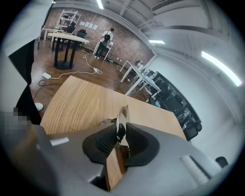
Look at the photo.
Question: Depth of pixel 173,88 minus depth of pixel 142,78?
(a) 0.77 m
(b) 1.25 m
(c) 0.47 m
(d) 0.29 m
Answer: a

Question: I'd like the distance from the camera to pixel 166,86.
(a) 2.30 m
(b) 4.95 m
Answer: a

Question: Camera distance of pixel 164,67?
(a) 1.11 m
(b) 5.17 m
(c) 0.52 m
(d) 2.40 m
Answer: d

